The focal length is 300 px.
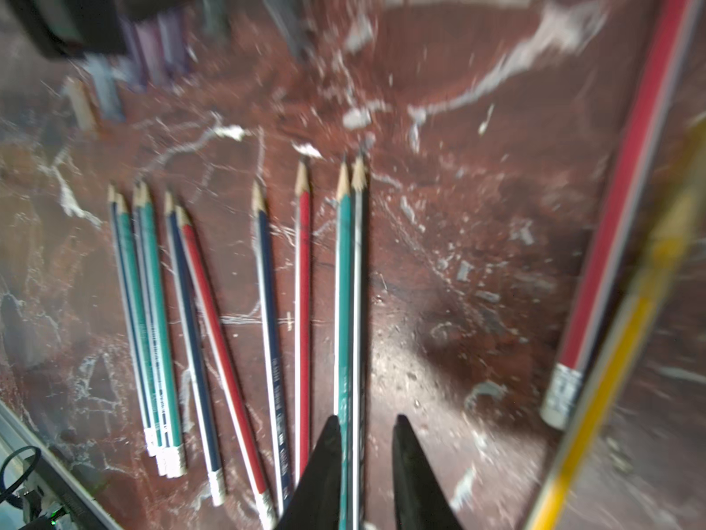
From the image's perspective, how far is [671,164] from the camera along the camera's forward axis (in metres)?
0.081

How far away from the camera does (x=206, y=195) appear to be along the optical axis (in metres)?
0.177

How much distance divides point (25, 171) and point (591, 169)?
445 millimetres

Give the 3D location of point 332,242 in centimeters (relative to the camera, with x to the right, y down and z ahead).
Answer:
(-1.0, -1.0, 13.9)

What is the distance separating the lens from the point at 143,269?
20.6cm

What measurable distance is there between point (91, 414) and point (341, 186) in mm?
309

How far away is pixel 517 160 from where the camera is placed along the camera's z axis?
10.0 centimetres

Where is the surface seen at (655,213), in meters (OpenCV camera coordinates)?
(0.087, -0.014, 0.082)

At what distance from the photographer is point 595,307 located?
3.46 inches

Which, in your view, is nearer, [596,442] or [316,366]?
[596,442]

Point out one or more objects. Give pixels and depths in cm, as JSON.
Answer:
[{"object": "blurred yellow pencil", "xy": [625, 343], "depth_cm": 8.5}, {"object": "red pencil", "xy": [613, 238], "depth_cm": 8.4}]

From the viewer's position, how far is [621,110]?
8.6 cm

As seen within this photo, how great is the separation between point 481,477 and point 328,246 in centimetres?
10.9

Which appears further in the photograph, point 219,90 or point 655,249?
point 219,90

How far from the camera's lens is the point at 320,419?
15.2cm

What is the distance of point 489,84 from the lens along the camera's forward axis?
10.2cm

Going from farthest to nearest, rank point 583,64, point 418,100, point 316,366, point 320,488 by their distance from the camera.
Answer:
point 316,366 → point 418,100 → point 583,64 → point 320,488

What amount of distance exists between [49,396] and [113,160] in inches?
10.07
